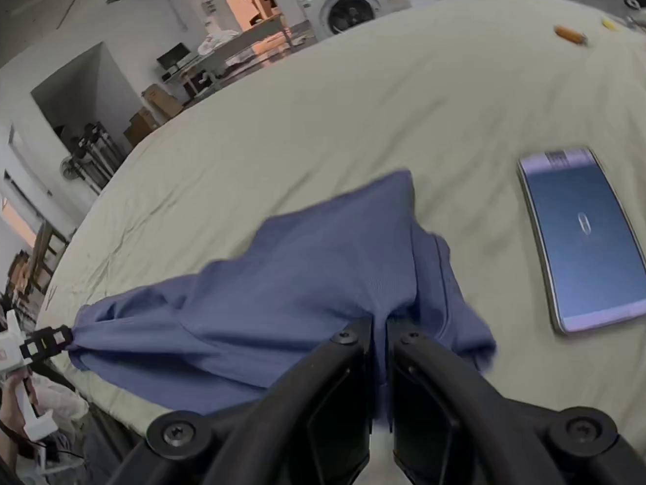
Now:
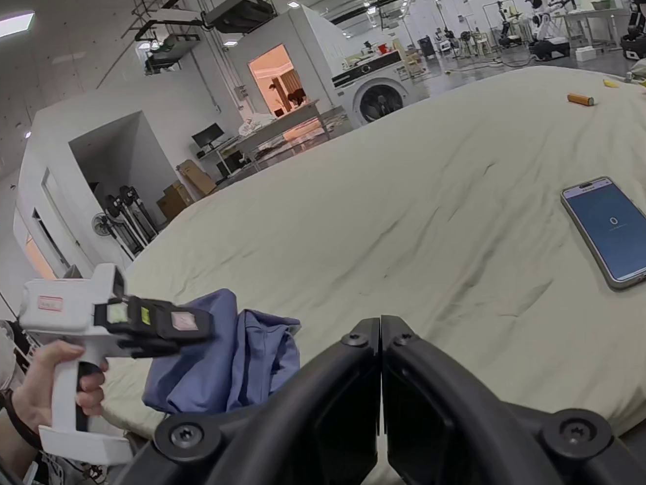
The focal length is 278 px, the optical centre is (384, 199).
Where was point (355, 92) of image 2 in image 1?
[323, 4]
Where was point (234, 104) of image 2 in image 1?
[201, 21]
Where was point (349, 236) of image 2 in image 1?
[263, 187]
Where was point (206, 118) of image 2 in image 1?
[171, 38]
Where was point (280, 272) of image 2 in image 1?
[196, 227]
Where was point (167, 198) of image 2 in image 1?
[133, 127]
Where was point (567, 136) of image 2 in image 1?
[545, 79]
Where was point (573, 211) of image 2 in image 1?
[530, 194]
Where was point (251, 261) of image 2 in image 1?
[176, 211]
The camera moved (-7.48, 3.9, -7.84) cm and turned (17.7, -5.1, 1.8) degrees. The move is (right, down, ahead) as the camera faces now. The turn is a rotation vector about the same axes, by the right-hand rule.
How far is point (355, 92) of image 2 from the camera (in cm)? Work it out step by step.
Same point in image 1: (323, 4)
Lens distortion: too large to triangulate
Estimated depth ~ 210.1 cm
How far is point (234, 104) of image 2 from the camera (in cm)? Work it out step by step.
Same point in image 1: (201, 21)
Lens distortion: too large to triangulate
Estimated depth ~ 603.5 cm
